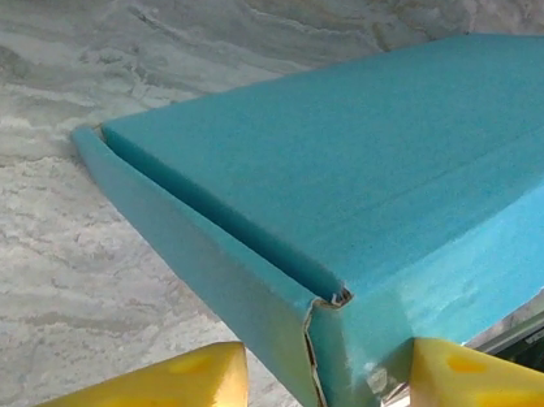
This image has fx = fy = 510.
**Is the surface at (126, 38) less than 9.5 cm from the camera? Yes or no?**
No

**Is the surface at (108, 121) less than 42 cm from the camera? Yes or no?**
Yes

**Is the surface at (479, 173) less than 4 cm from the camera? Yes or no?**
No

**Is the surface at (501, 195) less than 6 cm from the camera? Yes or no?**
No

